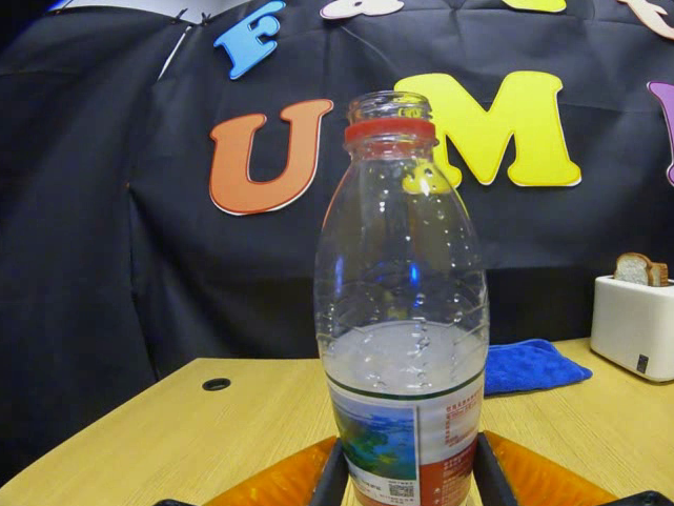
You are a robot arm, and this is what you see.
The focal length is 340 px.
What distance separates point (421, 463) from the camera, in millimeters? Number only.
89
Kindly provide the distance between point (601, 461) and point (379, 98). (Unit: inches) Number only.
13.6
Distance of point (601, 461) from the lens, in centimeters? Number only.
16.9
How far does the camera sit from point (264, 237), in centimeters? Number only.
65.0
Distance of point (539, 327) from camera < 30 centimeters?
No.
